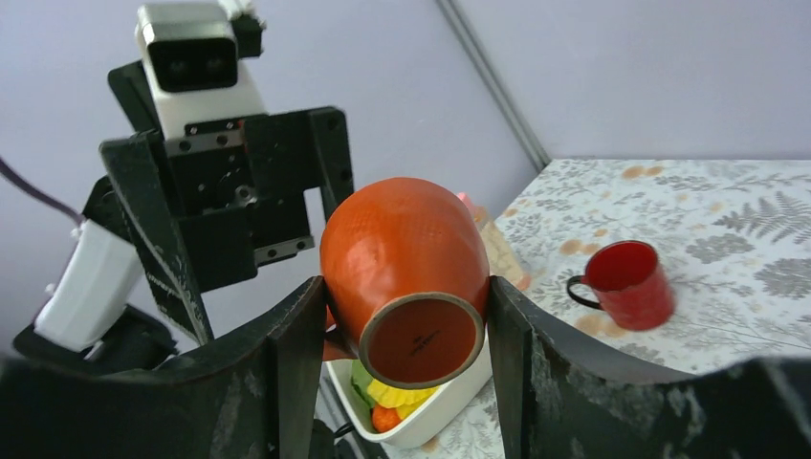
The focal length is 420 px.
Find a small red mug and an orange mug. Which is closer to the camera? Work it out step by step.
Small red mug: pixel (624, 276), depth ≈ 56.6 cm
Orange mug: pixel (404, 255), depth ≈ 12.0 cm
Depths: 12.0 < 56.6
Closer to the camera: orange mug
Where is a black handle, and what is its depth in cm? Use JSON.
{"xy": [576, 279], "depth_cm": 55.6}
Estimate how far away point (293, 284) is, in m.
0.85
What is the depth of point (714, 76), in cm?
59.5
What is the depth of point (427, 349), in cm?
12.4
